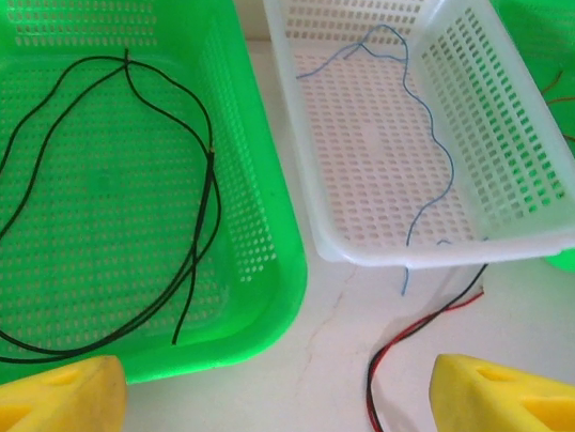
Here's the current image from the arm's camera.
### Tell me how far it is between the point at (309,349) and the white basket @ (511,147). Roughly is fine.
29 centimeters

### Is the point at (210,118) out past 91 centimeters from the camera? Write 1 for yes and 0 for no.
0

### What is the distance between the camera and the white basket @ (511,147)? Roughly is fine.
43 centimeters

### Say the depth of the point at (262,218). Roughly is fine.
32 centimeters

### Find the real distance, not the image one, between the point at (171,275) and the point at (510,333). Roughly is fine.
33 centimeters

### Straight-line distance, the point at (262,218) to the point at (403,354)? Roughly is fine.
19 centimeters

### Where along the depth axis is the point at (97,198), counting from the camera? Roughly is fine.
37 centimeters

### Is the point at (510,333) or is the point at (309,349) the farther one from the camera?
The point at (510,333)

